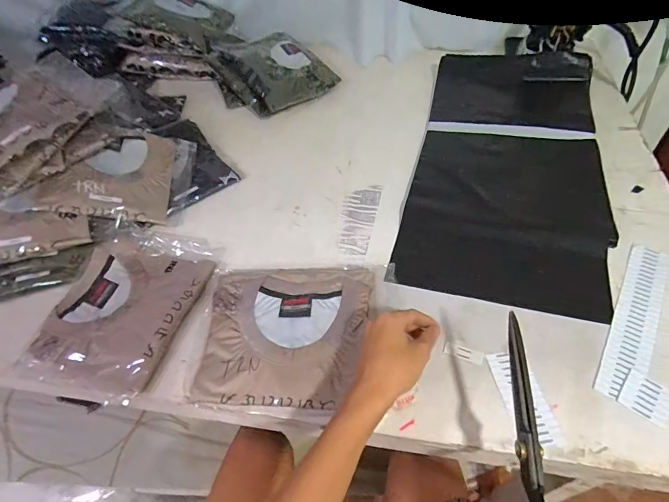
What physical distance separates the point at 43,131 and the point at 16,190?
0.328ft

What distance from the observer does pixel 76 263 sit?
22.87 inches

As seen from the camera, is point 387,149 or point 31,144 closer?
point 31,144

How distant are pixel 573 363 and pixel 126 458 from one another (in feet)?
2.45

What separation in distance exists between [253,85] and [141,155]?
0.28 m

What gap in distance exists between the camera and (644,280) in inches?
20.13

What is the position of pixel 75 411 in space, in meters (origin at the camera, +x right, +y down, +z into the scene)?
(-0.471, 0.292, 0.719)

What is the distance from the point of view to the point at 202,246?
59.2 centimetres

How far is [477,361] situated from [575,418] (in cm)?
10.7

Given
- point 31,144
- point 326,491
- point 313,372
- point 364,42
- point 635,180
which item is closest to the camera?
point 326,491

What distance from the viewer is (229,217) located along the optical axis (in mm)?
642

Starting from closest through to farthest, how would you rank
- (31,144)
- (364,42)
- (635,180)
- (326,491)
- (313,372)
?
(326,491) → (313,372) → (31,144) → (635,180) → (364,42)

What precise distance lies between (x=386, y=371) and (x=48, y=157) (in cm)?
55.5

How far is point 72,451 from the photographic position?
0.71 meters

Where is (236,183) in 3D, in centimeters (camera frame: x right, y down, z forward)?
(-17.1, -11.8, 69.2)

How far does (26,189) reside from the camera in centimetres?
58.6

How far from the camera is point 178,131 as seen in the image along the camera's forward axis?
2.425ft

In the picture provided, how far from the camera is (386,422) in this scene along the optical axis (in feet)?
1.40

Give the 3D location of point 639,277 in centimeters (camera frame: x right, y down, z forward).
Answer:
(39.1, 3.4, 51.5)

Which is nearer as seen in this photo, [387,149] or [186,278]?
[186,278]

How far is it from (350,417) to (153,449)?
564mm

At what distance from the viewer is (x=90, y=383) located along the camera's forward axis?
0.47 meters

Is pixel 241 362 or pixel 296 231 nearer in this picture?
pixel 241 362
